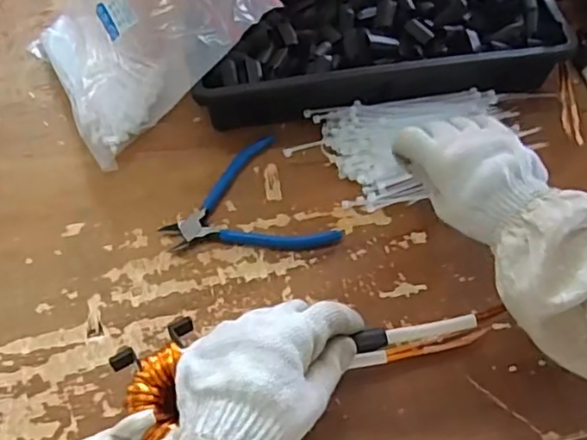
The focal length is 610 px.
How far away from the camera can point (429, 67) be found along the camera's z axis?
1.898 feet

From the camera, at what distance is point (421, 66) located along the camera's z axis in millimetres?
577

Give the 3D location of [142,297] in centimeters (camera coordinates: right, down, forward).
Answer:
(-12.3, 6.4, 49.7)

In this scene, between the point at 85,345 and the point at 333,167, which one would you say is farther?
the point at 333,167

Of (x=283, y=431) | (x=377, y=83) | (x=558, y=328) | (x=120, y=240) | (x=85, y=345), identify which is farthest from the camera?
(x=377, y=83)

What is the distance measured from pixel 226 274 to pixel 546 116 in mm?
342

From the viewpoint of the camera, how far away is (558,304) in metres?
0.395

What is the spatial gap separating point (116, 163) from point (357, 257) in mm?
241

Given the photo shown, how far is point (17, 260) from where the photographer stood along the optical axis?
515mm

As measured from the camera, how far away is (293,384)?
0.366 m

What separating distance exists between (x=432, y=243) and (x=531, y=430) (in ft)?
0.553

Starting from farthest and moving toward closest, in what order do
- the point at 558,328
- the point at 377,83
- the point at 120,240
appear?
the point at 377,83 → the point at 120,240 → the point at 558,328

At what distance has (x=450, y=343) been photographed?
47.5 centimetres

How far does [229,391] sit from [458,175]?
9.05 inches

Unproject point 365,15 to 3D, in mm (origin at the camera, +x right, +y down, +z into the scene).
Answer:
(72, -204, 613)

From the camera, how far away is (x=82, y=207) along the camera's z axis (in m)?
0.544

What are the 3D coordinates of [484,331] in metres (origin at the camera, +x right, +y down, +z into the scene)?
(0.153, 0.089, 0.482)

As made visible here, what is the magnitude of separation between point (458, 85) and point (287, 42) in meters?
0.172

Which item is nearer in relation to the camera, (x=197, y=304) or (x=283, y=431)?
(x=283, y=431)

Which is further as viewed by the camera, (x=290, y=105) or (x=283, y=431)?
(x=290, y=105)

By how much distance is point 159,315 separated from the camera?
489 millimetres

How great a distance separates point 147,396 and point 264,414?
9.8 cm

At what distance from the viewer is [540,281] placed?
402 millimetres
